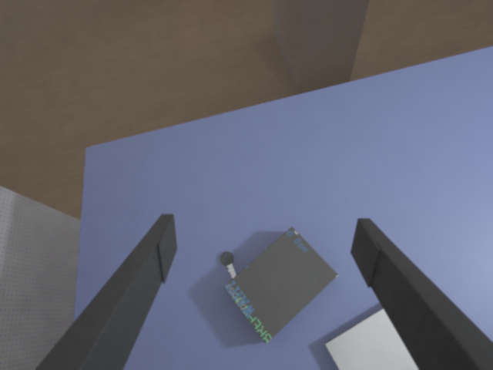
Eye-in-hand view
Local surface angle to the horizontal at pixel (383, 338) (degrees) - 0 deg
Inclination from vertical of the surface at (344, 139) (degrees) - 90 deg
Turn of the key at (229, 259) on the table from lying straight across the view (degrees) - 58 deg
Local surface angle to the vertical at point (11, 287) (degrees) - 0 deg
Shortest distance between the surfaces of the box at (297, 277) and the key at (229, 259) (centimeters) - 0.4 cm
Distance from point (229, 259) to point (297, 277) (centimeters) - 9.4 cm
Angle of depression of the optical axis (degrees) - 65 deg
